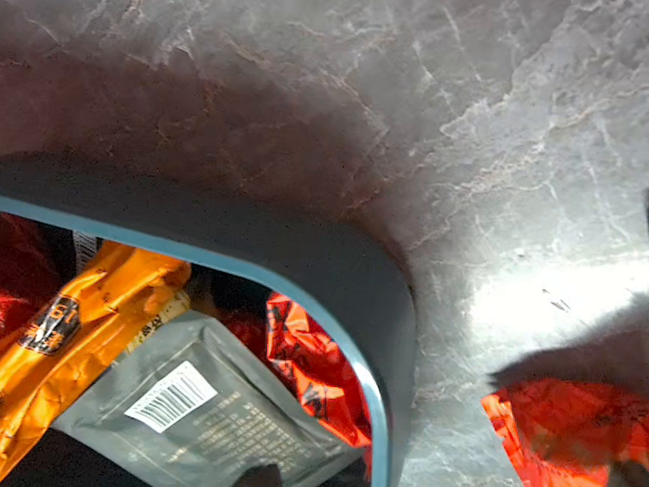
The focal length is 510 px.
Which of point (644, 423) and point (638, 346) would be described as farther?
point (638, 346)

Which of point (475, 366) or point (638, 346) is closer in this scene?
point (638, 346)

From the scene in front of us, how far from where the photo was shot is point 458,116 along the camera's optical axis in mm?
177

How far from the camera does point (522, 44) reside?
6.20 inches

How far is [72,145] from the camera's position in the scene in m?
0.274

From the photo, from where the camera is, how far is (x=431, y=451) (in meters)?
0.242

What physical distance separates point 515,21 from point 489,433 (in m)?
0.163

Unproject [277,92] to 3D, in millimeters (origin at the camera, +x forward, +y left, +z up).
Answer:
(210, 17, 57)

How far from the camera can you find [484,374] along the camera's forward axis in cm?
21.3

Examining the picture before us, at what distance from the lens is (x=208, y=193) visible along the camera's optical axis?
238mm

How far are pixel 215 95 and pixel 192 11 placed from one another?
0.031 meters

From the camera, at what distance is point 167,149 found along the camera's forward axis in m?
0.247

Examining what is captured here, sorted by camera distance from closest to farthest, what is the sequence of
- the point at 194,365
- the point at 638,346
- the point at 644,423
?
1. the point at 644,423
2. the point at 638,346
3. the point at 194,365

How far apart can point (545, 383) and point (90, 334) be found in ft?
0.600

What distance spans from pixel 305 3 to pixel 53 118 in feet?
0.482

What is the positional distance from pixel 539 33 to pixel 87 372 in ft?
0.699

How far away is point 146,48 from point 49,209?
0.258 ft

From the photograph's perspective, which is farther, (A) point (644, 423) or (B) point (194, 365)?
(B) point (194, 365)

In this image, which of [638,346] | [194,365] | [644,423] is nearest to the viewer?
[644,423]

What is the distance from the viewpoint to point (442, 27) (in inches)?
6.64

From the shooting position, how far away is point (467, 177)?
184mm

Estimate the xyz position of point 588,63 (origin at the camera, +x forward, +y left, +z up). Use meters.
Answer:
(0.150, -0.086, 0.055)

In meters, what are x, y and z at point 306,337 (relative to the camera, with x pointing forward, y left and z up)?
(0.198, 0.005, -0.032)
